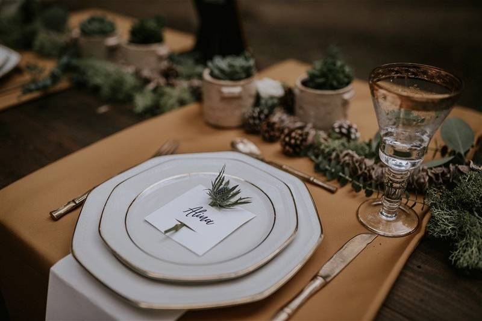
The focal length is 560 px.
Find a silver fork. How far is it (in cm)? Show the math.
Position in the image: (81, 198)
Opposite edges: (51, 217), (178, 141)
Apparent size = sqrt((178 - 51)**2 + (217 - 141)**2) = 148 px
Physical size ~ 16.9 cm
Distance = focal length * physical size / apparent size = 560 * 16.9 / 148 = 63.9 cm
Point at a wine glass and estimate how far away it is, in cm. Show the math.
Position in the image: (405, 135)
Opposite edges: (383, 234), (420, 64)
Apparent size = sqrt((420 - 383)**2 + (234 - 64)**2) = 174 px
Physical size ~ 18.3 cm
Distance = focal length * physical size / apparent size = 560 * 18.3 / 174 = 58.9 cm
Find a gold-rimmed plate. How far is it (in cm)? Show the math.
Position in the image: (200, 291)
Opposite edges: (73, 256), (317, 246)
Apparent size = sqrt((317 - 73)**2 + (256 - 246)**2) = 244 px
Physical size ~ 22.8 cm
Distance = focal length * physical size / apparent size = 560 * 22.8 / 244 = 52.3 cm
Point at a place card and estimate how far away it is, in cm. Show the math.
Position in the image: (198, 220)
Opposite edges: (145, 217), (251, 218)
Apparent size = sqrt((251 - 145)**2 + (218 - 217)**2) = 106 px
Physical size ~ 11.0 cm
Distance = focal length * physical size / apparent size = 560 * 11.0 / 106 = 58.1 cm
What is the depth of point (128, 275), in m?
0.515
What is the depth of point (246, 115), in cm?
82.1
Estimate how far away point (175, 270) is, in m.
0.510
